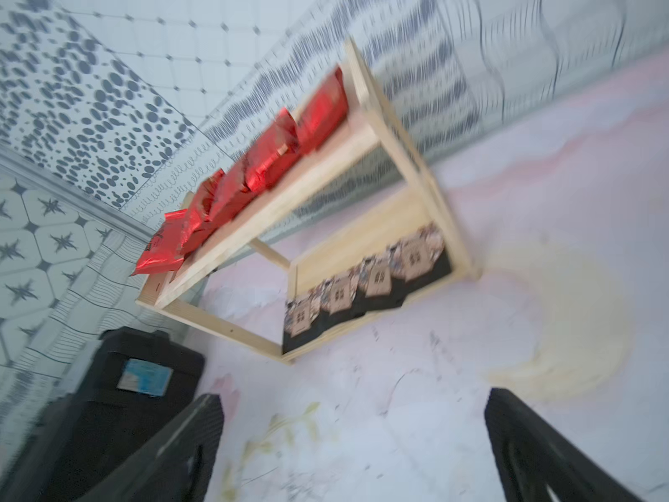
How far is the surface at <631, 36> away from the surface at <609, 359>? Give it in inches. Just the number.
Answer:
14.6
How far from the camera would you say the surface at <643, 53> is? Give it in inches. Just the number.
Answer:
12.9
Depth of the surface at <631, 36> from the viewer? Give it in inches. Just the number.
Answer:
12.5
